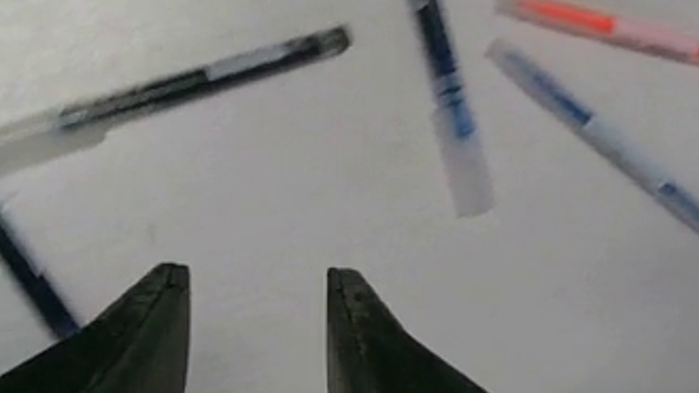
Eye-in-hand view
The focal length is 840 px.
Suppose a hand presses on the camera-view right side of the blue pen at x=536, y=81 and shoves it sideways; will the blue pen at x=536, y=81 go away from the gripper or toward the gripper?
toward the gripper
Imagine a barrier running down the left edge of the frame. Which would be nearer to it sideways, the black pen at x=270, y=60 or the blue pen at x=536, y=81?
the black pen
